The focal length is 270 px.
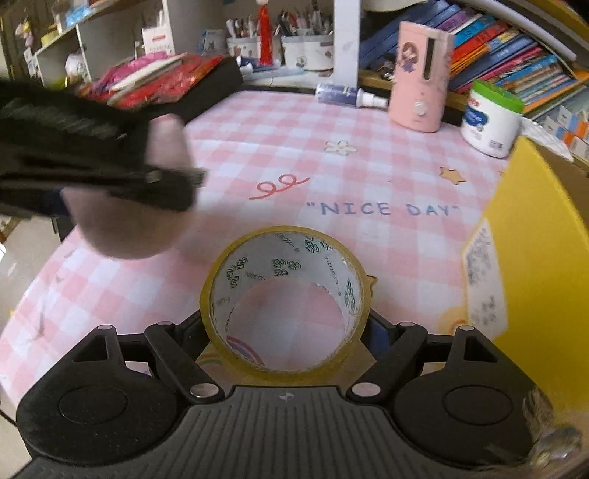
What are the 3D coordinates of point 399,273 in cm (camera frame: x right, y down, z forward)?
(8.9, 2.2, 19.7)

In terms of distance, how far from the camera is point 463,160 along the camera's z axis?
0.30 metres

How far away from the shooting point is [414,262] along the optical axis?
0.20m

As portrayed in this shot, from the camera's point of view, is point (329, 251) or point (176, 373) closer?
point (176, 373)

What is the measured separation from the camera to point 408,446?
3.7 cm

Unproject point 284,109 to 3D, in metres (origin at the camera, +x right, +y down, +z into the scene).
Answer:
(0.000, -0.216, 0.404)

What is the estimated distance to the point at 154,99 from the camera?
0.35 metres

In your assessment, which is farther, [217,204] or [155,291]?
[217,204]

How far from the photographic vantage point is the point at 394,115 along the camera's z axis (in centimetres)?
36.4

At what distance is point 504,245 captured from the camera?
13.1cm

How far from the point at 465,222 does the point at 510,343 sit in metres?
0.16

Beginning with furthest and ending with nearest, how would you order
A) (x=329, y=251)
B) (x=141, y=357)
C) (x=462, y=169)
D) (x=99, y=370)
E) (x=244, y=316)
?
(x=462, y=169), (x=244, y=316), (x=329, y=251), (x=141, y=357), (x=99, y=370)

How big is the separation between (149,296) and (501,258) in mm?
249

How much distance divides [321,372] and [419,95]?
382 mm

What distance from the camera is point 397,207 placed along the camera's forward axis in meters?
0.24

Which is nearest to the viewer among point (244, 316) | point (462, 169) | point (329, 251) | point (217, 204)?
point (329, 251)

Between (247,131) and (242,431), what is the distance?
1.215 feet

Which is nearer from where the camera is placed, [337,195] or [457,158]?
[337,195]

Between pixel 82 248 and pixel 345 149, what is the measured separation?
319 millimetres

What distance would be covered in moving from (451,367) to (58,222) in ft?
4.23

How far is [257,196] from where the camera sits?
0.855 ft

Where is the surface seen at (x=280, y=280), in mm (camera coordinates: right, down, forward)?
(-3, 26, 198)

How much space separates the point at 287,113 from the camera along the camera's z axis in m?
0.39
